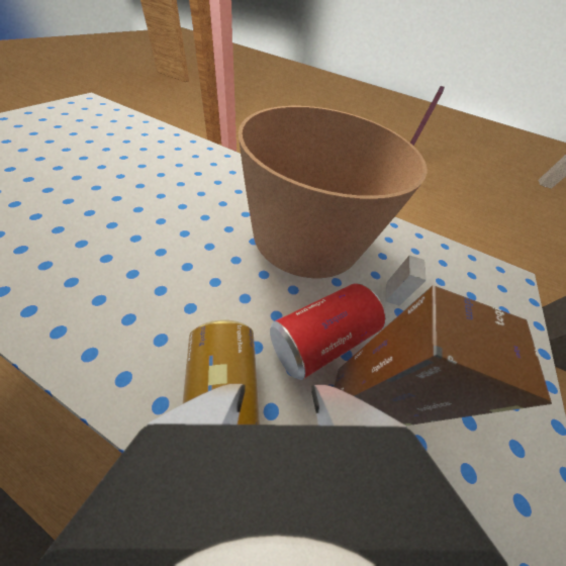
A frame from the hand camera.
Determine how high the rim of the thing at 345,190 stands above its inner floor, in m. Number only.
0.149
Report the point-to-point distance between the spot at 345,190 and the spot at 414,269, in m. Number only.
0.199
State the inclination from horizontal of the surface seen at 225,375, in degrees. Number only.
11
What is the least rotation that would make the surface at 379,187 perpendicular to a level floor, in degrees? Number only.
8
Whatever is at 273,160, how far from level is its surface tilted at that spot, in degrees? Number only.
82
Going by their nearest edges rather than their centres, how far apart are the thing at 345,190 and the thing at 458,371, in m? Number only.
0.114
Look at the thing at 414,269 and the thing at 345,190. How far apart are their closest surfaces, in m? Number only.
0.047
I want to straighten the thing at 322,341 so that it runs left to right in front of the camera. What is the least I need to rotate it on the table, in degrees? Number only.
31
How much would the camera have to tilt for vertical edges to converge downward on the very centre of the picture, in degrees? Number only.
37
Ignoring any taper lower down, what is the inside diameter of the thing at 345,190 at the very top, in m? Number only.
0.220
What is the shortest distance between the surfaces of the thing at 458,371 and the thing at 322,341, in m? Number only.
0.008
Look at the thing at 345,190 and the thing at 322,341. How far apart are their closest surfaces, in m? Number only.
0.038
